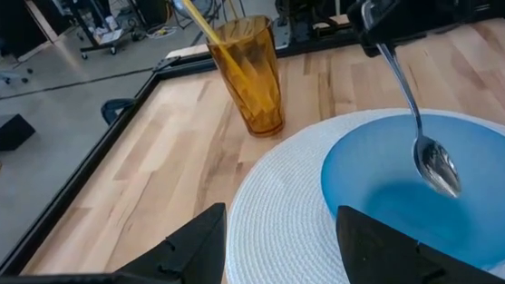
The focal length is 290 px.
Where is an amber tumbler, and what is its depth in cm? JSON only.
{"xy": [249, 73], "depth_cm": 39.8}
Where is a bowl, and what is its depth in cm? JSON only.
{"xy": [481, 226], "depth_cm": 26.4}
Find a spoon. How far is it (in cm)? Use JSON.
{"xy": [434, 166], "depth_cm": 28.9}
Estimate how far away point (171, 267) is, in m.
0.062
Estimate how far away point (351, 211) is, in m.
0.098
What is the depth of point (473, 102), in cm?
41.8
